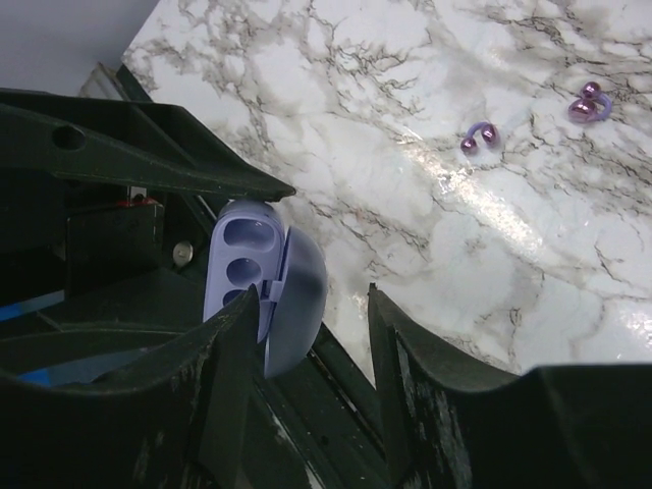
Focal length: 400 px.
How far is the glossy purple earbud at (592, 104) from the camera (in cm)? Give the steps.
True span ≈ 2.5 cm
Endpoints: (580, 122), (601, 93)
Span in the image = √((601 - 580)² + (122 - 93)²) = 36 px
Distance from the camera = focal length × true span / span in the image = 400 × 2.5 / 36 = 27.8 cm
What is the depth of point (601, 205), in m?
0.282
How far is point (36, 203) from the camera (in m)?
0.157
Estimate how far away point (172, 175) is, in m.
0.147
